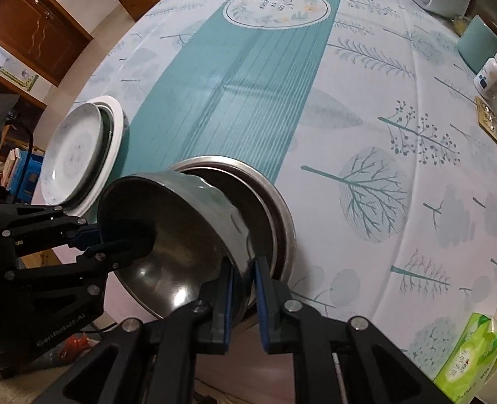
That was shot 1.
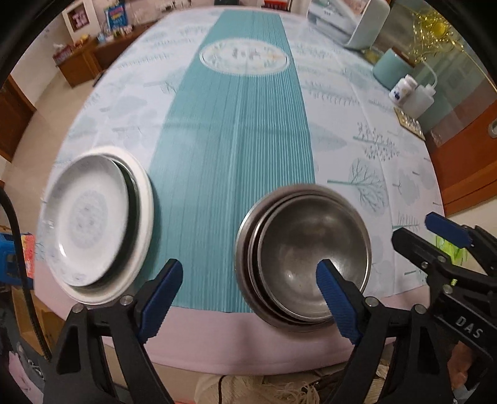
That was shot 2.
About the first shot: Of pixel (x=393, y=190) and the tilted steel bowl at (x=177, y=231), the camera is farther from pixel (x=393, y=190).
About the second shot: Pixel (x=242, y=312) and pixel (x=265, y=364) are 8.1 cm apart.
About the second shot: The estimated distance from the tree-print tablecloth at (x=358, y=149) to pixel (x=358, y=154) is 1.1 cm.
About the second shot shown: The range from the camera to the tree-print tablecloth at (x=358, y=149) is 27.1 cm.
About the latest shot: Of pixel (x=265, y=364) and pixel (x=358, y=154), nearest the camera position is pixel (x=265, y=364).
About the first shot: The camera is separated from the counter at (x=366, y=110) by 21.1 cm.
